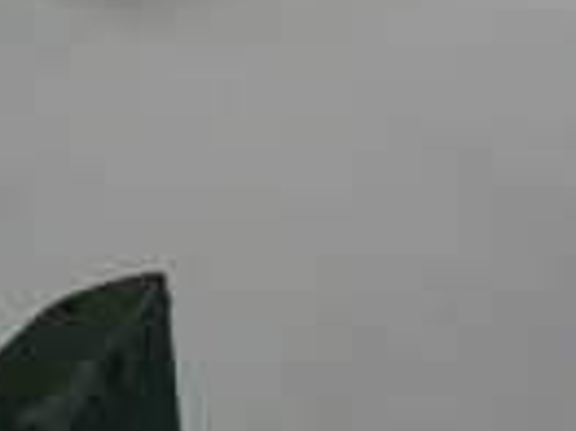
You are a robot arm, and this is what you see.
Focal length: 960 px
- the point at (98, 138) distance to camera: 261 millimetres
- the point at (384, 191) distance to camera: 230 millimetres
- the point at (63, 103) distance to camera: 272 millimetres
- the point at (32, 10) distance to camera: 304 millimetres
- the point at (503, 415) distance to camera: 184 millimetres
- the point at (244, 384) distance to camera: 201 millimetres
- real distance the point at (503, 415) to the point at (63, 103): 152 millimetres
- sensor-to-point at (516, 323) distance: 197 millimetres
